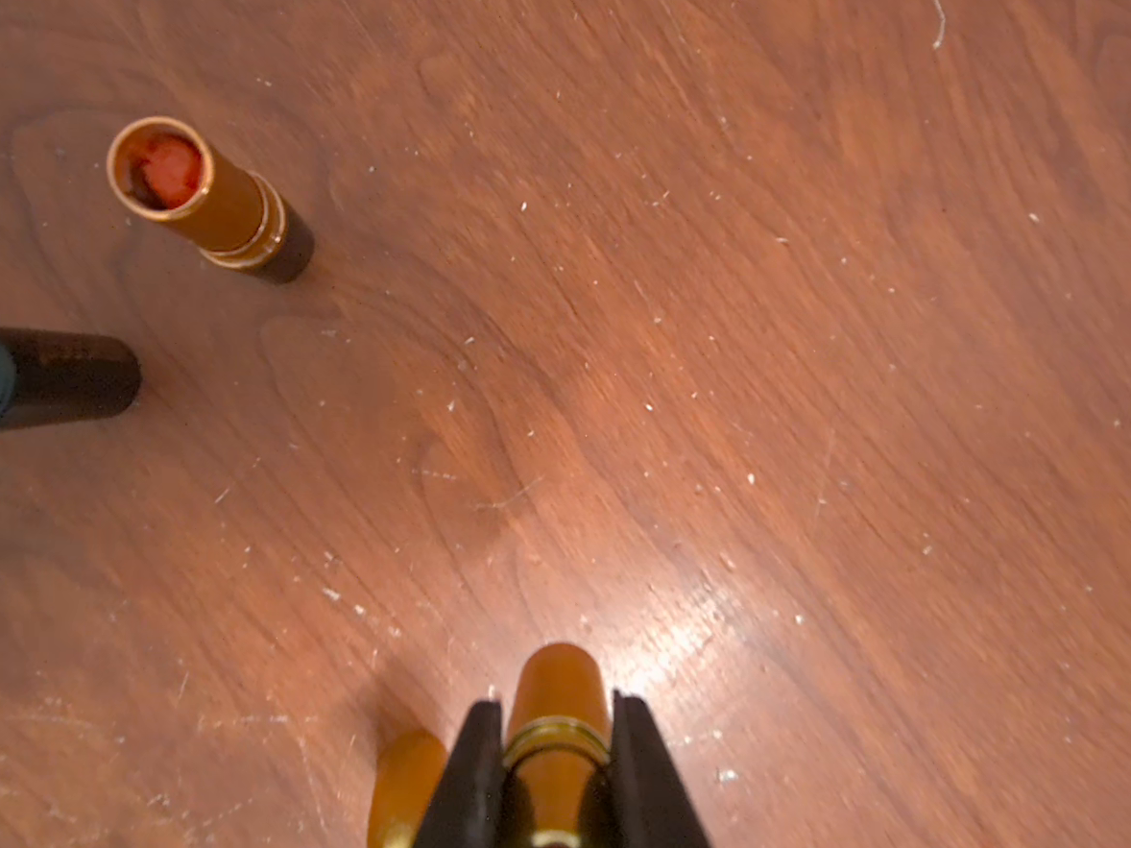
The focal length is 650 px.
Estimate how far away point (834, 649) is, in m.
0.195
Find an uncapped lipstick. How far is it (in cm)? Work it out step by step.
Pixel: (205, 202)
Opposite edges: (187, 237), (234, 163)
Size in pixels = √((234 - 187)² + (237 - 163)²) = 88 px
True size ≈ 1.5 cm
Depth = focal length · true size / size in pixels = 650 · 1.5 / 88 = 11.1 cm
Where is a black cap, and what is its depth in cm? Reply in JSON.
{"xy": [3, 379], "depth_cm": 12.4}
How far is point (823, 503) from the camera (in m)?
0.195
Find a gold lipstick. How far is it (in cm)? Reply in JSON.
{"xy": [557, 673], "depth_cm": 9.4}
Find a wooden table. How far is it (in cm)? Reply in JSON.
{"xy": [853, 358], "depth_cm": 19.7}
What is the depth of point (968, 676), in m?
0.201
